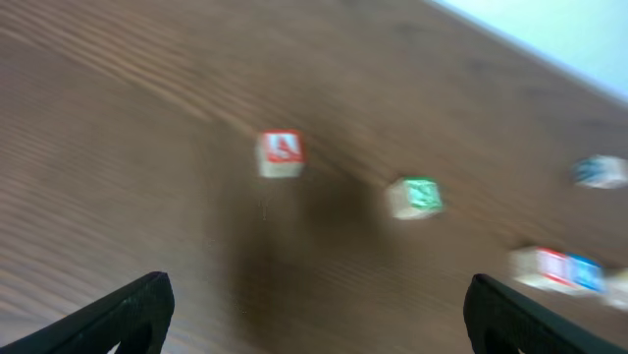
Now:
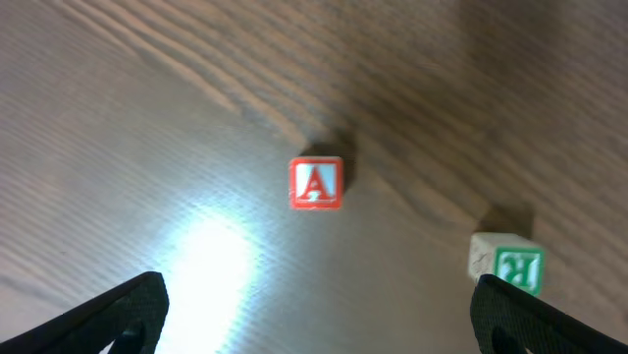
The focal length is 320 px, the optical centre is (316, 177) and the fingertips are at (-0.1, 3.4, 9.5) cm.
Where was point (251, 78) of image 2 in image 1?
[220, 100]
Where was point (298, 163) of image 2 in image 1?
[269, 133]
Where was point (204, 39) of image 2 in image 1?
[183, 77]
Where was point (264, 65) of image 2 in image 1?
[228, 93]
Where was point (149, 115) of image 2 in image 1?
[137, 124]
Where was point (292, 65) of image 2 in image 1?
[248, 93]
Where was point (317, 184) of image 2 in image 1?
[284, 146]
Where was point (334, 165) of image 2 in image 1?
[295, 135]
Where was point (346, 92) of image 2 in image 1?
[286, 109]
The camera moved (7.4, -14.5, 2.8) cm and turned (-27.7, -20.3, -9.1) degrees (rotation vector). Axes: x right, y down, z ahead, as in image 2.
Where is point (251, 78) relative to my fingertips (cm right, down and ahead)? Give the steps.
Same point in image 1: (220, 100)
Lens distortion: small
Without the rotation = (220, 100) rotated by (27.7, 20.3, 9.1) degrees = (359, -106)
Disparity in y = -106 - 78 = -184 px
Pixels from centre = -106 - 177 = -283 px
Depth = (focal length * move down - pixels from centre * move ahead) / disparity = (320 * (-14.5) - (-283) * 2.8) / (-184) = (-4640 - (-792.4)) / (-184) = -3847.6 / (-184) = 20.9 cm
Right of the camera = (x - centre x) * depth / focal length = (251 - 316) * 20.9 / 320 = -4.2 cm
Down from the camera = (y - centre y) * depth / focal length = (78 - 177) * 20.9 / 320 = -6.5 cm
Offset = (right, down, depth) - fingertips = (-4.2, -6.5, 20.9) - (-0.1, 3.4, 9.5) = (-4.1, -9.9, 11.4) cm
Between the fingers? no
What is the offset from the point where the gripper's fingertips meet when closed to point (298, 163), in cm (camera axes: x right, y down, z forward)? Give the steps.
Same point in image 1: (269, 133)
Lens distortion: small
Without the rotation = (269, 133) rotated by (27.7, 20.3, 9.1) degrees = (412, -54)
Disparity in y = -54 - 163 = -217 px
Pixels from centre = -54 - 177 = -231 px
Depth = (focal length * move down - pixels from centre * move ahead) / disparity = (320 * (-14.5) - (-231) * 2.8) / (-217) = (-4640 - (-646.8)) / (-217) = -3993.2 / (-217) = 18.4 cm
Right of the camera = (x - centre x) * depth / focal length = (298 - 316) * 18.4 / 320 = -1.0 cm
Down from the camera = (y - centre y) * depth / focal length = (163 - 177) * 18.4 / 320 = -0.8 cm
Offset = (right, down, depth) - fingertips = (-1.0, -0.8, 18.4) - (-0.1, 3.4, 9.5) = (-0.9, -4.2, 8.9) cm
Between the fingers? no
